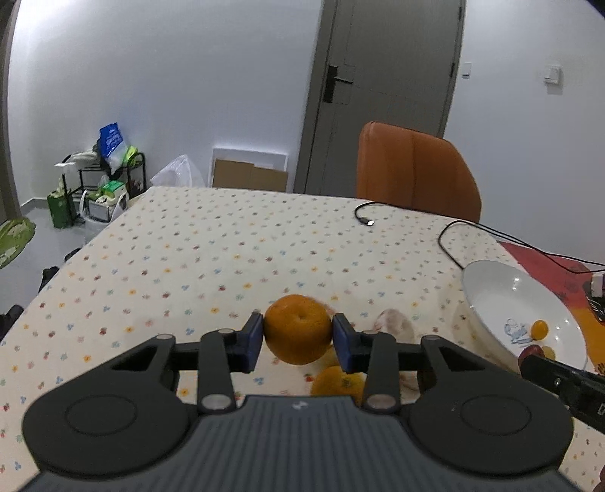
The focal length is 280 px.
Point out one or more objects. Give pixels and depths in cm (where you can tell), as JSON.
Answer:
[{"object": "orange chair", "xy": [416, 178], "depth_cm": 68.5}, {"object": "black cable", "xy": [440, 240]}, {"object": "plate", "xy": [491, 287], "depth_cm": 30.5}]

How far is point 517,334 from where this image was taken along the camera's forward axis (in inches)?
9.81

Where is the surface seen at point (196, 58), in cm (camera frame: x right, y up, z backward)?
(-59.1, 110.8, -124.6)

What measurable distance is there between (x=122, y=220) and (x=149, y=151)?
147.7 cm

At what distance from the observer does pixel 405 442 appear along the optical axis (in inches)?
1.75

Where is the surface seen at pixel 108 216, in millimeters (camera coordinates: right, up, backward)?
(-1046, 202, -1279)

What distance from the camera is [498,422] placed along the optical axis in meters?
0.043

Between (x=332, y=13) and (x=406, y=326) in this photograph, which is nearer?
(x=406, y=326)

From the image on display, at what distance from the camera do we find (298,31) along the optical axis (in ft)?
3.935

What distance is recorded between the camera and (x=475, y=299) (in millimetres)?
281

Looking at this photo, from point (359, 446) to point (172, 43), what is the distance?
1853 millimetres

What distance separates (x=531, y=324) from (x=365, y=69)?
60.85 inches

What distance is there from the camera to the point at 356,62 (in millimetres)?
1295

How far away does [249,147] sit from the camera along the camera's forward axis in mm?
1553

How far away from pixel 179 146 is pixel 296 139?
2.331ft

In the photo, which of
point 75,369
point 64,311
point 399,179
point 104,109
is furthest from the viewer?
point 104,109

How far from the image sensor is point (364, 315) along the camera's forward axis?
0.861ft

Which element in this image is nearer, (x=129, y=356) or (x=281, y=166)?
(x=129, y=356)
